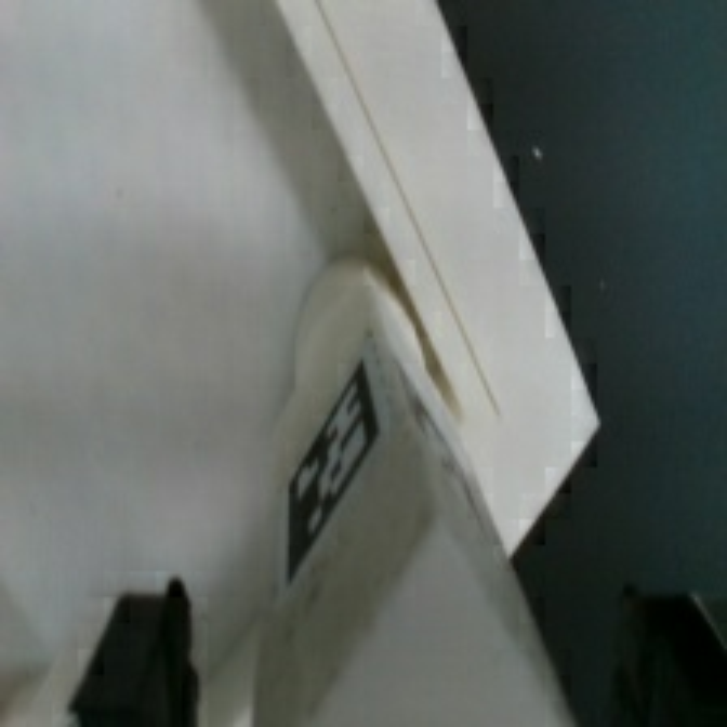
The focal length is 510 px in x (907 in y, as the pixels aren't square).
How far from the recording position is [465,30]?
5.63 inches

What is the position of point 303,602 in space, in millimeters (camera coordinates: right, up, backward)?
(-9, -19, -69)

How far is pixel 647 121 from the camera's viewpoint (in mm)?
154

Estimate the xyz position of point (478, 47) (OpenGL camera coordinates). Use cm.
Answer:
(3.1, 4.9, -14.4)

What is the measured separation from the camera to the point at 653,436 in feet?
0.562

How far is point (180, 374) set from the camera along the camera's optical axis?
144 mm

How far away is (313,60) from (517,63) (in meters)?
0.066

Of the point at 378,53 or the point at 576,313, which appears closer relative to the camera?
the point at 378,53

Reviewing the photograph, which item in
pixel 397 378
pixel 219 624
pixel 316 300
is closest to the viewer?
pixel 397 378

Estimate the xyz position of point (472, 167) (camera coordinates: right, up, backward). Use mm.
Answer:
(24, 25, -119)

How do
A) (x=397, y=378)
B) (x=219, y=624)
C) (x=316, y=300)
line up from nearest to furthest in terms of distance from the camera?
(x=397, y=378) < (x=316, y=300) < (x=219, y=624)

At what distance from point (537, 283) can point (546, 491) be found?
0.104 feet

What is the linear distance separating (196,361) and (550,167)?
4.23 inches

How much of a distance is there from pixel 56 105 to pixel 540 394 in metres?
0.129

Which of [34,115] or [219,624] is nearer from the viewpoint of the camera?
[34,115]

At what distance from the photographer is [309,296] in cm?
14.2

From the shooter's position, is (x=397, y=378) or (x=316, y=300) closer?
(x=397, y=378)

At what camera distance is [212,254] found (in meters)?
0.140

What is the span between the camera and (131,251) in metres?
0.137

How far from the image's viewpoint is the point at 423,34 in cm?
11.3

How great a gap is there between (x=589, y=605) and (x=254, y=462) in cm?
11.7

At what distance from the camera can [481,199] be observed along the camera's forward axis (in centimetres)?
12.1

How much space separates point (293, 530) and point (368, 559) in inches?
0.98
